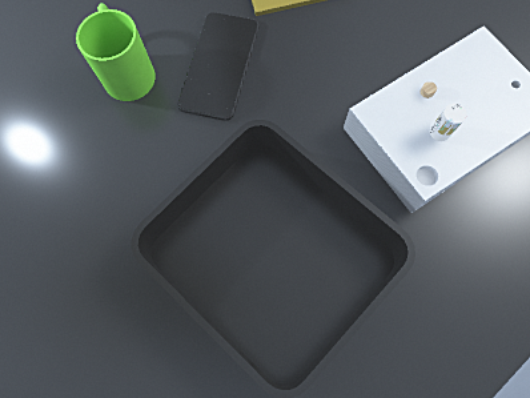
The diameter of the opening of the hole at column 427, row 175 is 0.025 m.
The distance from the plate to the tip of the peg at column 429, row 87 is 0.009 m.
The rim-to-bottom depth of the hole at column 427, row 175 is 0.009 m.
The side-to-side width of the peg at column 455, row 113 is 0.024 m.
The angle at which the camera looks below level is 72 deg.
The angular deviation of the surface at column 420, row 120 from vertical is 90 deg.
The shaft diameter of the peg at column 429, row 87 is 0.017 m.
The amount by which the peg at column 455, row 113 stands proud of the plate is 0.043 m.
